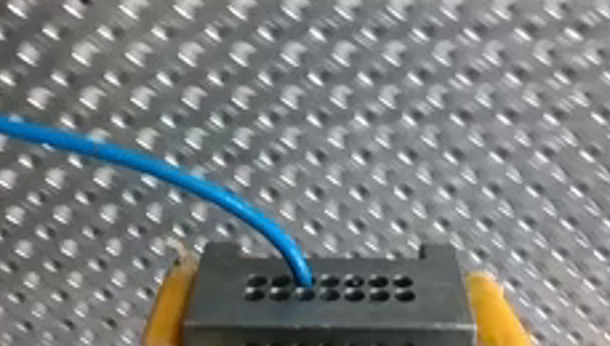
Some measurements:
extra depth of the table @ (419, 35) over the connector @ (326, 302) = 19.6 cm.
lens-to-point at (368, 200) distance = 35.9 cm.
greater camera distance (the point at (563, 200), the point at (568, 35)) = The point at (563, 200).
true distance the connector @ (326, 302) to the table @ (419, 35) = 21.3 cm.
